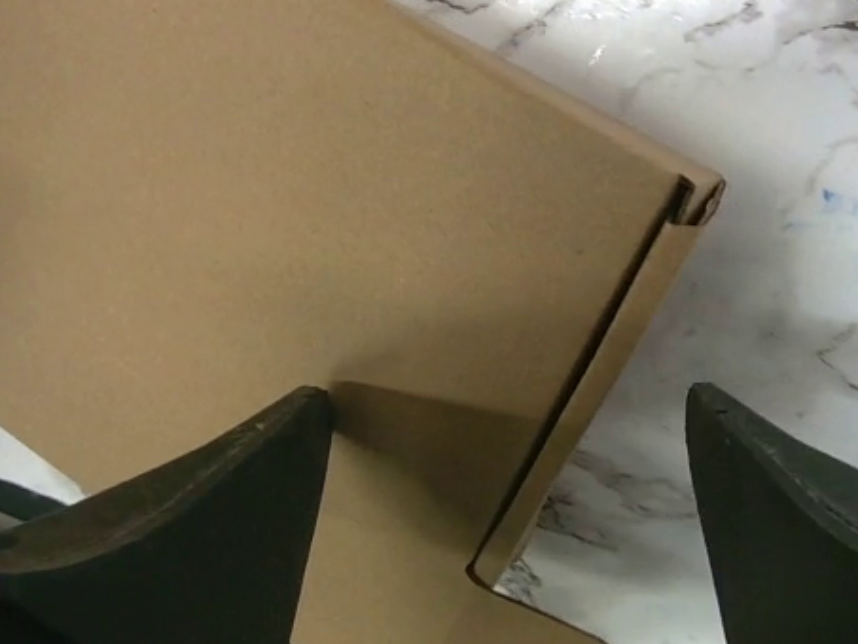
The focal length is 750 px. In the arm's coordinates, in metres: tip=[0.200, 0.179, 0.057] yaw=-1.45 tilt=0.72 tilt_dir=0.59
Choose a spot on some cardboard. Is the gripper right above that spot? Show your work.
Cardboard: pixel (233, 184)
Where the gripper would land: (505, 401)
Gap right in the image: about -0.053 m
Gap up in the image: about 0.043 m
Image right, in the arm's axes = (cos(yaw), sin(yaw)) = (cos(-1.45), sin(-1.45)) = (0.121, -0.993)
Image up, in the arm's axes = (-sin(yaw), cos(yaw)) = (0.993, 0.121)
Move = gap right * image right + gap up * image up = -0.053 * (0.121, -0.993) + 0.043 * (0.993, 0.121) = (0.036, 0.058) m
New position = tip + move = (0.200, 0.179) + (0.036, 0.058) = (0.236, 0.237) m
Distance to move = sqrt(0.036^2 + 0.058^2) = 0.068 m
Lined up (within 0.02 m)? 0.068 >= 0.02, so no
